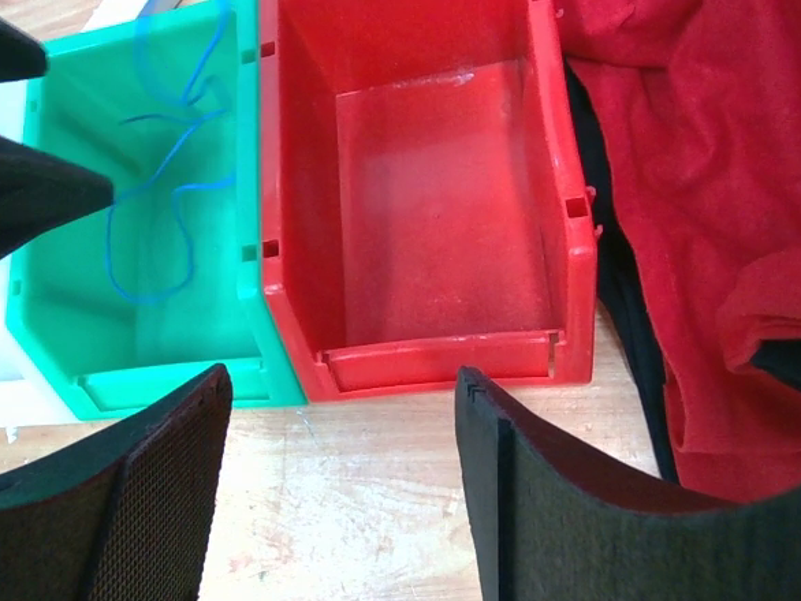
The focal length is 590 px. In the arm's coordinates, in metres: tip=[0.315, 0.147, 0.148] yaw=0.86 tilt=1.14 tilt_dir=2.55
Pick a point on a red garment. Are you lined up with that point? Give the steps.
Red garment: at (770, 86)
Where the gripper would land if lowered vertically: (432, 416)
Gap right in the image ≈ 0.141 m
Gap up in the image ≈ 0.117 m
Image right, in the arm's axes = (cos(yaw), sin(yaw)) = (cos(0.86), sin(0.86)) = (0.652, 0.758)
Image up, in the arm's axes = (-sin(yaw), cos(yaw)) = (-0.758, 0.652)
Move = gap right × image right + gap up × image up = 0.141 × (0.652, 0.758) + 0.117 × (-0.758, 0.652) = (0.003, 0.183) m
Target = tip + move = (0.315, 0.147) + (0.003, 0.183) = (0.318, 0.330) m
Length of the move = √(0.003² + 0.183²) = 0.183 m
Lined up (within 0.02 m)? 0.183 ≥ 0.02, so no
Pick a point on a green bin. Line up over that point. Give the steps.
Green bin: at (114, 348)
Where the gripper would land if lowered vertically: (432, 416)
Gap right in the image ≈ -0.162 m
Gap up in the image ≈ 0.036 m
Image right, in the arm's axes = (cos(yaw), sin(yaw)) = (cos(0.86), sin(0.86)) = (0.652, 0.758)
Image up, in the arm's axes = (-sin(yaw), cos(yaw)) = (-0.758, 0.652)
Move = gap right × image right + gap up × image up = -0.162 × (0.652, 0.758) + 0.036 × (-0.758, 0.652) = (-0.133, -0.099) m
Target = tip + move = (0.315, 0.147) + (-0.133, -0.099) = (0.182, 0.048) m
Length of the move = √((-0.133)² + (-0.099)²) = 0.166 m
Lined up before the move (within 0.02 m)? 0.166 ≥ 0.02, so no
